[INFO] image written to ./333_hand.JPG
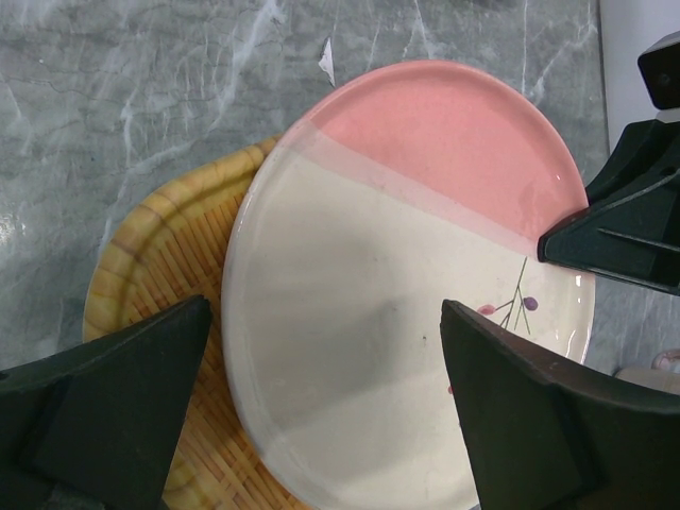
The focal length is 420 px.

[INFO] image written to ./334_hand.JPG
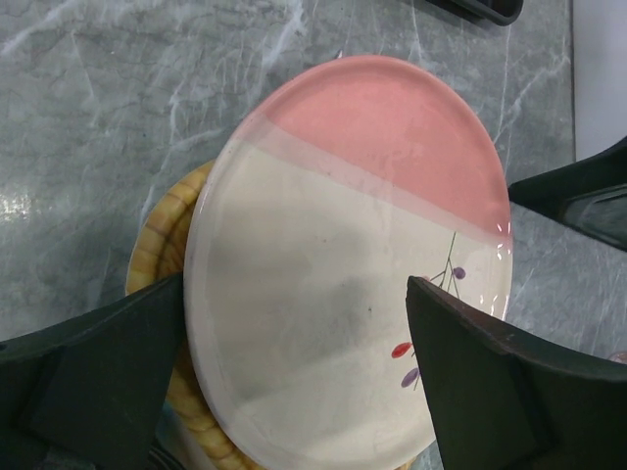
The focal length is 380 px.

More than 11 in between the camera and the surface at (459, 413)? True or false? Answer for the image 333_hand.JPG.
False.
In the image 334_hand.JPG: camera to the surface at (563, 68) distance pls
Close to 17.6 in.
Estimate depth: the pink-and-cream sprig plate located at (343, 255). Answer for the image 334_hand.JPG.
7.1 in or so.
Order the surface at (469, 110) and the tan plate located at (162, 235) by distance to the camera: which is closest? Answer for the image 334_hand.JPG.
Going with the tan plate located at (162, 235).
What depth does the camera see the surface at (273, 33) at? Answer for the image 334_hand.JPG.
Close to 8.7 in.
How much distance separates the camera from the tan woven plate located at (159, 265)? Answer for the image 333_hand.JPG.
I'd say 5.4 in.
